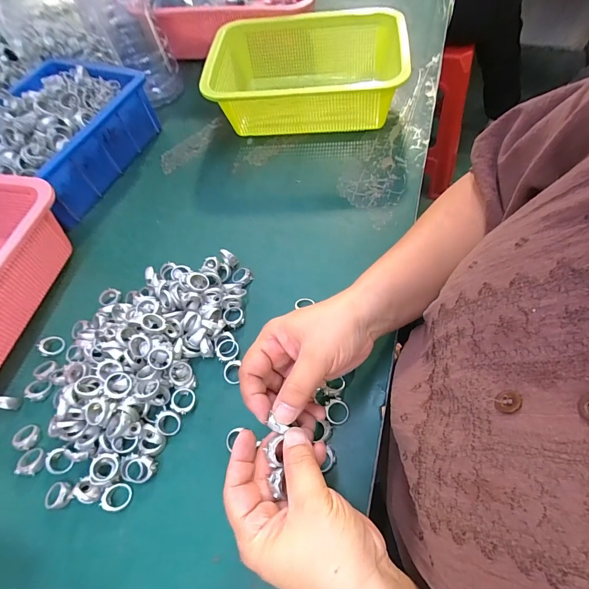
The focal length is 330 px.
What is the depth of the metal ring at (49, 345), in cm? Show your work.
Edge pixels: (36, 346), (65, 346)
Real span ≈ 3.1 cm
Apparent span = 65 - 36 = 29 px
Depth = focal length · real span / apparent span = 330 · 3.1 / 29 = 35.3 cm
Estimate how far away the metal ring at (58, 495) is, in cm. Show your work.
Edge pixels: (45, 496), (72, 496)
Real span ≈ 2.3 cm
Apparent span = 72 - 45 = 27 px
Depth = focal length · real span / apparent span = 330 · 2.3 / 27 = 28.1 cm
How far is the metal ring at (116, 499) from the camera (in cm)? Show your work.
Edge pixels: (100, 497), (132, 497)
Real span ≈ 2.7 cm
Apparent span = 132 - 100 = 32 px
Depth = focal length · real span / apparent span = 330 · 2.7 / 32 = 27.8 cm
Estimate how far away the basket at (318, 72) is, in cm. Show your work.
Edge pixels: (199, 82), (411, 66)
Real span ≈ 30.7 cm
Apparent span = √((411 - 199)² + (82 - 66)²) = 213 px
Depth = focal length · real span / apparent span = 330 · 30.7 / 213 = 47.6 cm
